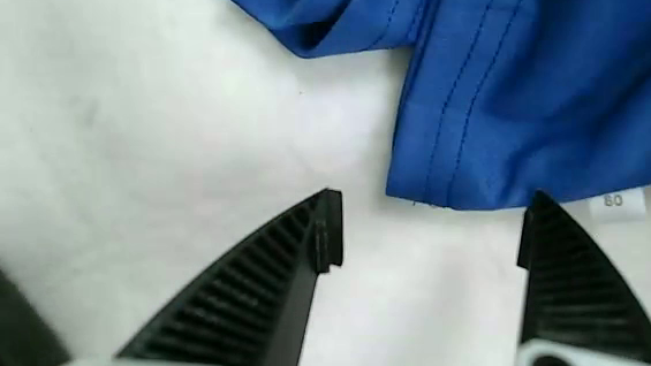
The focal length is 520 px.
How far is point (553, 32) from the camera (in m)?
0.137
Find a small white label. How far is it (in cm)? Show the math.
Location: (618, 206)
Edges: (590, 209), (644, 203)
Apparent span = √((644 - 590)² + (209 - 203)²) = 54 px
Real span ≈ 1.5 cm
Distance from the camera = focal length × real span / apparent span = 520 × 1.5 / 54 = 14.4 cm
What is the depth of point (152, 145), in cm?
17.7
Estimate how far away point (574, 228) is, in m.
0.111
